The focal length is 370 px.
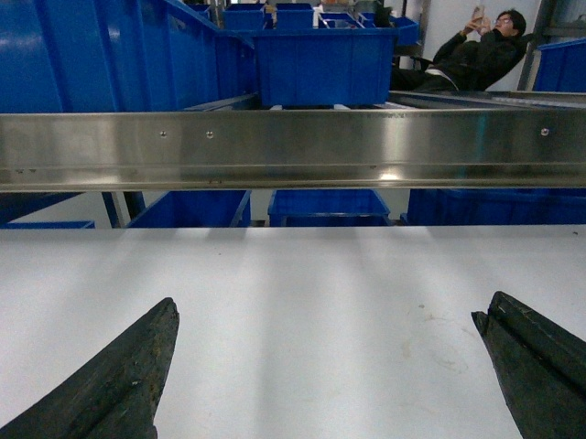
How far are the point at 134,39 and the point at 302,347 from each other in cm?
39.9

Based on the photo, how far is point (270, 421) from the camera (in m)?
0.295

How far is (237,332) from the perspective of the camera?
1.246ft

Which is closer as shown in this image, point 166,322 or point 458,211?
point 166,322

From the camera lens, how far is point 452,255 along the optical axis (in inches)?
19.60

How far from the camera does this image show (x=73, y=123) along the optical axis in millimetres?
440

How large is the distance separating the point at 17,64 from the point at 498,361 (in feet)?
1.828

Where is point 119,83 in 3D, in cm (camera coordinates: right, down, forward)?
(-21.6, -17.4, 44.4)

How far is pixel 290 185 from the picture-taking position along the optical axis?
18.98 inches

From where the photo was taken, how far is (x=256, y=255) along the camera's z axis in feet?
1.637

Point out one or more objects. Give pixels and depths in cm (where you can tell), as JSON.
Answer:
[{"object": "steel rail", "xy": [293, 146], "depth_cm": 46.0}, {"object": "seated person", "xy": [475, 54]}]

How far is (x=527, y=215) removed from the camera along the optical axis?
0.821 metres

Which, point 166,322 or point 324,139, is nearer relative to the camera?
point 166,322

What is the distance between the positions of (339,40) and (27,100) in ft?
2.152

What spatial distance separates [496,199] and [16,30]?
0.856 metres

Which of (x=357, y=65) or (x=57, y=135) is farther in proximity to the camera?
(x=357, y=65)

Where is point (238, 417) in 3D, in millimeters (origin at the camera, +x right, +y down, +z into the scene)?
(-50, 152, 298)

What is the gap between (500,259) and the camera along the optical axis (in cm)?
48.9
